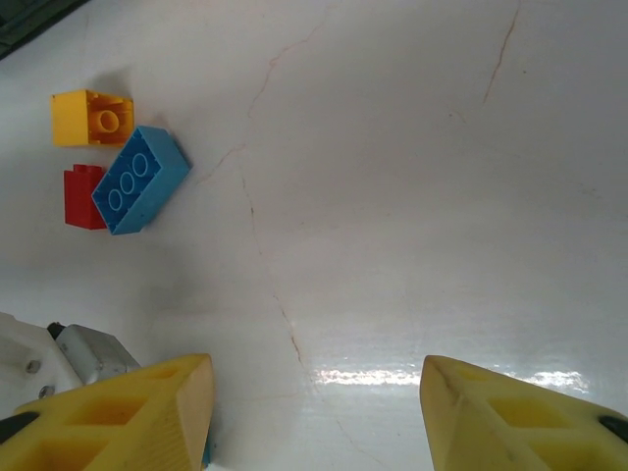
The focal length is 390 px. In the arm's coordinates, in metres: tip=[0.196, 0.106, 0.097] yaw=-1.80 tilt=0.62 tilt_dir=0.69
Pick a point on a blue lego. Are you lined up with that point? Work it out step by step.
Blue lego: at (149, 169)
Going straight down, the gripper lands at: (413, 295)
Offset right in the image ≈ -0.144 m
Offset up in the image ≈ 0.057 m
Image right, in the arm's axes = (cos(yaw), sin(yaw)) = (cos(-1.80), sin(-1.80)) = (-0.227, -0.974)
Image up, in the arm's axes = (-sin(yaw), cos(yaw)) = (0.974, -0.227)
Move = offset right × image right + offset up × image up = -0.144 × (-0.227, -0.974) + 0.057 × (0.974, -0.227) = (0.088, 0.127) m
New position = tip + move = (0.196, 0.106) + (0.088, 0.127) = (0.284, 0.233) m
Length of the move = √(0.088² + 0.127²) = 0.155 m
Lined up (within 0.02 m)? 0.155 ≥ 0.02, so no
